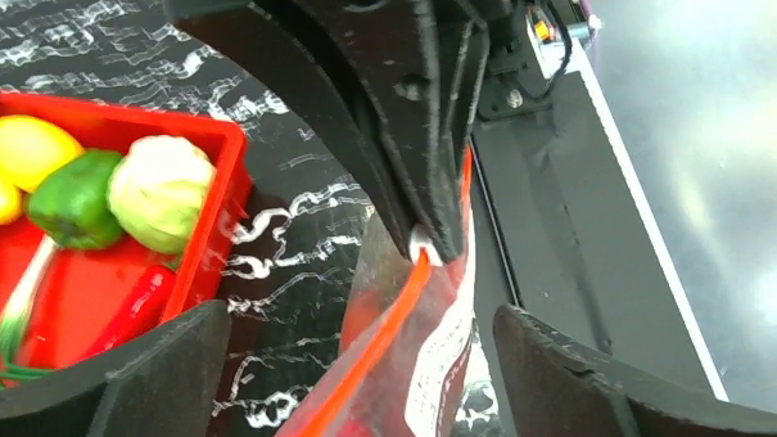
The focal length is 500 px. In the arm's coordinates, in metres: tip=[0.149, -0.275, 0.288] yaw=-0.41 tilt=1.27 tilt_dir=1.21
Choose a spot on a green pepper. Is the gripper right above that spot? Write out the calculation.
Green pepper: at (67, 206)
Where the gripper would land: (366, 329)
Error right in the image: about -0.284 m
Error up in the image: about 0.160 m
Image right, in the arm's axes = (cos(yaw), sin(yaw)) = (cos(-0.41), sin(-0.41)) = (0.917, -0.399)
Image up, in the arm's axes = (-sin(yaw), cos(yaw)) = (0.399, 0.917)
Move = error right * image right + error up * image up = -0.284 * (0.917, -0.399) + 0.160 * (0.399, 0.917) = (-0.197, 0.260) m
New position = tip + move = (0.149, -0.275) + (-0.197, 0.260) = (-0.048, -0.015) m
Length of the move = sqrt((-0.197)^2 + 0.260^2) = 0.326 m
Lined up (within 0.02 m)? 0.326 >= 0.02, so no
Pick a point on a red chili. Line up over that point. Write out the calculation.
Red chili: at (136, 315)
Where the gripper would land: (366, 329)
Error right in the image: about -0.228 m
Error up in the image: about 0.074 m
Image right, in the arm's axes = (cos(yaw), sin(yaw)) = (cos(-0.41), sin(-0.41)) = (0.917, -0.399)
Image up, in the arm's axes = (-sin(yaw), cos(yaw)) = (0.399, 0.917)
Move = error right * image right + error up * image up = -0.228 * (0.917, -0.399) + 0.074 * (0.399, 0.917) = (-0.180, 0.159) m
New position = tip + move = (0.149, -0.275) + (-0.180, 0.159) = (-0.031, -0.116) m
Length of the move = sqrt((-0.180)^2 + 0.159^2) = 0.240 m
Lined up to begin with (within 0.02 m)? 0.240 >= 0.02, so no
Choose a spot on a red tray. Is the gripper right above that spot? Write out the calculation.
Red tray: at (85, 285)
Where the gripper would land: (366, 329)
Error right in the image: about -0.309 m
Error up in the image: about 0.116 m
Image right, in the arm's axes = (cos(yaw), sin(yaw)) = (cos(-0.41), sin(-0.41)) = (0.917, -0.399)
Image up, in the arm's axes = (-sin(yaw), cos(yaw)) = (0.399, 0.917)
Move = error right * image right + error up * image up = -0.309 * (0.917, -0.399) + 0.116 * (0.399, 0.917) = (-0.237, 0.230) m
New position = tip + move = (0.149, -0.275) + (-0.237, 0.230) = (-0.088, -0.045) m
Length of the move = sqrt((-0.237)^2 + 0.230^2) = 0.330 m
Lined up (within 0.02 m)? 0.330 >= 0.02, so no
